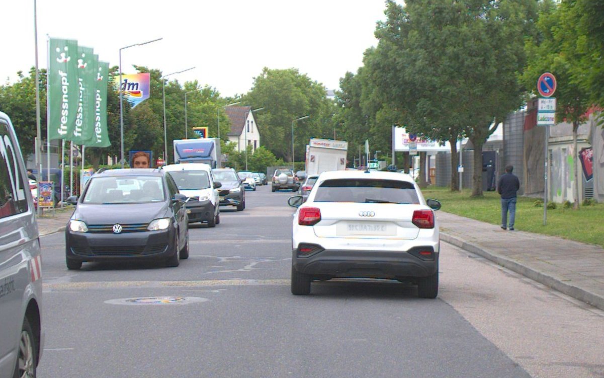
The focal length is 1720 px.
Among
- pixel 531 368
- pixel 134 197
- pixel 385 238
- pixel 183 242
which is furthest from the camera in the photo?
pixel 134 197

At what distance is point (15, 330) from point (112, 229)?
1735cm

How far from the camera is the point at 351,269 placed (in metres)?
19.9

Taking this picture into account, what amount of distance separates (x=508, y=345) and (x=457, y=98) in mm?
59079

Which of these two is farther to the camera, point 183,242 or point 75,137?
point 75,137

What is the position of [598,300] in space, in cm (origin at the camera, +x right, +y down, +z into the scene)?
(375, 140, 2180)

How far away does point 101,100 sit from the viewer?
72.1 meters

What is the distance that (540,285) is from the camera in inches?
978

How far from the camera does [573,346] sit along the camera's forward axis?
15.7m

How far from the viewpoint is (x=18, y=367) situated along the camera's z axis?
31.6ft

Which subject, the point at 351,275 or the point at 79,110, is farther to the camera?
the point at 79,110

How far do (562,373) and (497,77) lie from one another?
60628 millimetres

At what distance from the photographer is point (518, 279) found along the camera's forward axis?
25.9 metres

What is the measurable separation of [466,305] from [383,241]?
1.27 metres

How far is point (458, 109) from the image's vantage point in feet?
245

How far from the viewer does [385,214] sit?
19.7 m

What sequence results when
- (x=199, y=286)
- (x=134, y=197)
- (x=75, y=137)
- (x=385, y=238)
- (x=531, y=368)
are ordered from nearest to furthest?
(x=531, y=368)
(x=385, y=238)
(x=199, y=286)
(x=134, y=197)
(x=75, y=137)

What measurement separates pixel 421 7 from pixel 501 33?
521 cm

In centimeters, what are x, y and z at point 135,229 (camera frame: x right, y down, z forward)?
(-257, 63, 2659)

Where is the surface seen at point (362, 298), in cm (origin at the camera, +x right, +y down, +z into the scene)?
(71, 127, 2011)

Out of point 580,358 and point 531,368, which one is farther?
point 580,358

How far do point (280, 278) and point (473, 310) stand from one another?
17.0ft

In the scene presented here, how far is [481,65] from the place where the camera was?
2873 inches
